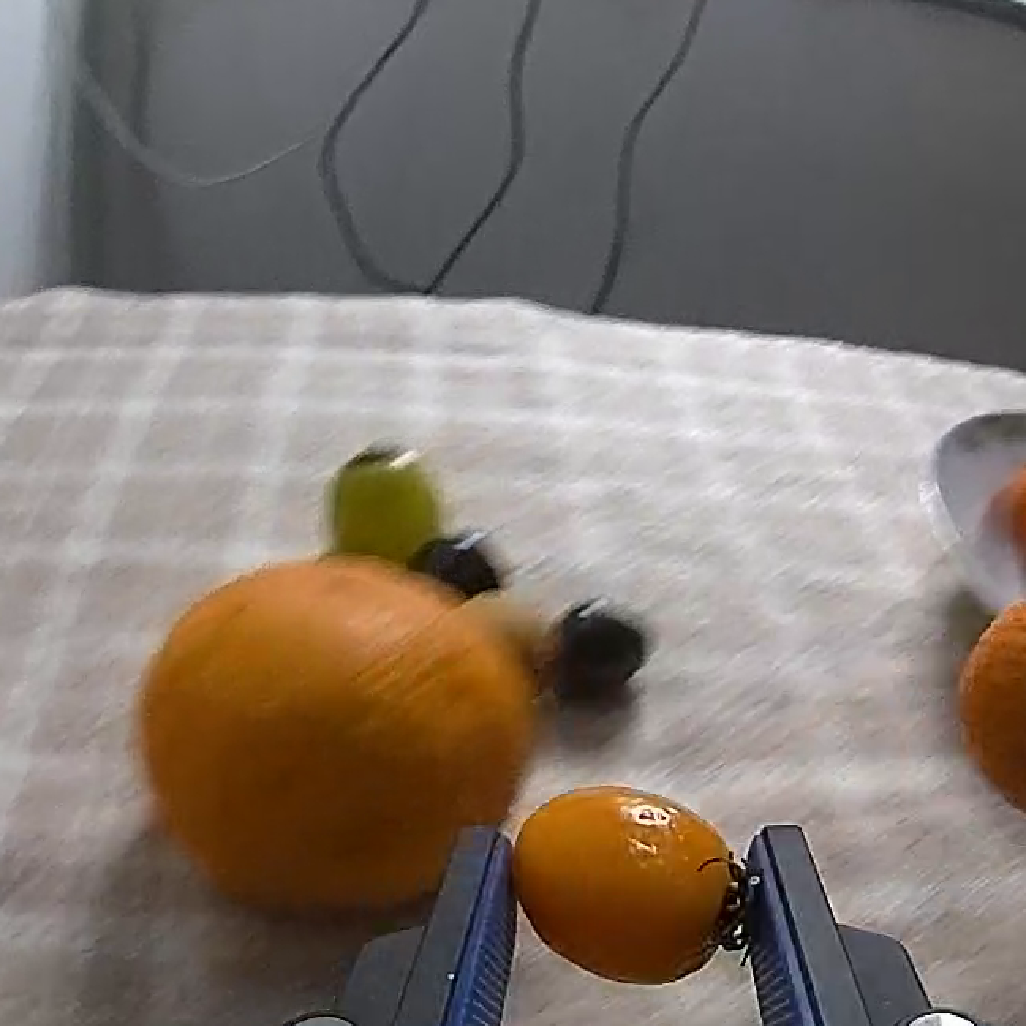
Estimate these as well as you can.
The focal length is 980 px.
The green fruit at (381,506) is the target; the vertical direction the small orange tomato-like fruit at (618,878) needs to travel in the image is up.
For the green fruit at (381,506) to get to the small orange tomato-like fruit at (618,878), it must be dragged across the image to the right.
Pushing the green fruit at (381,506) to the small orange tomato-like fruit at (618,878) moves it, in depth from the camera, closer
